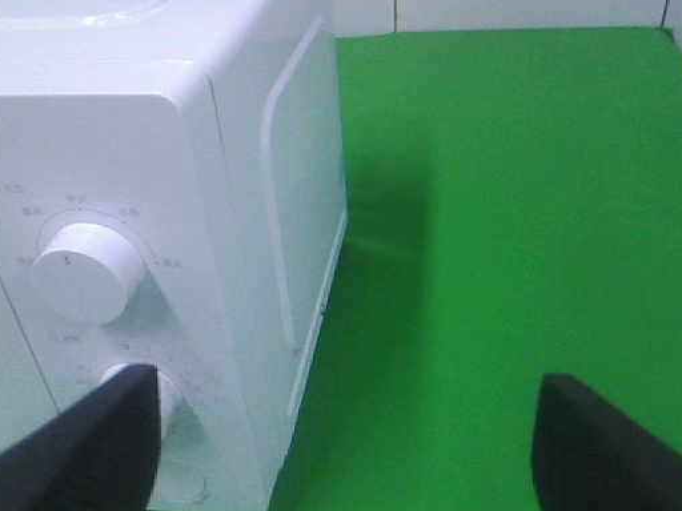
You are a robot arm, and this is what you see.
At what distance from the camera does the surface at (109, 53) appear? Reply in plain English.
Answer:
Looking through the camera, the surface at (109, 53) is about 251 millimetres away.
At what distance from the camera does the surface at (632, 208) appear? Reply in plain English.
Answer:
Looking through the camera, the surface at (632, 208) is about 585 millimetres away.
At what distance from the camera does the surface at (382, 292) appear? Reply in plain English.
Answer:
Looking through the camera, the surface at (382, 292) is about 517 millimetres away.
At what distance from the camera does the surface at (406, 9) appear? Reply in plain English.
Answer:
Looking through the camera, the surface at (406, 9) is about 912 millimetres away.
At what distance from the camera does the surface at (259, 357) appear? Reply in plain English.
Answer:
Looking through the camera, the surface at (259, 357) is about 320 millimetres away.
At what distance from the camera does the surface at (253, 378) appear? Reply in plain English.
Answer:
Looking through the camera, the surface at (253, 378) is about 311 millimetres away.
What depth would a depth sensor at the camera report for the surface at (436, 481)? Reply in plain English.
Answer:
The depth of the surface at (436, 481) is 382 millimetres.
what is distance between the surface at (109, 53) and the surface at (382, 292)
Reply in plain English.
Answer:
Going straight from the surface at (109, 53) to the surface at (382, 292) covers 310 millimetres.
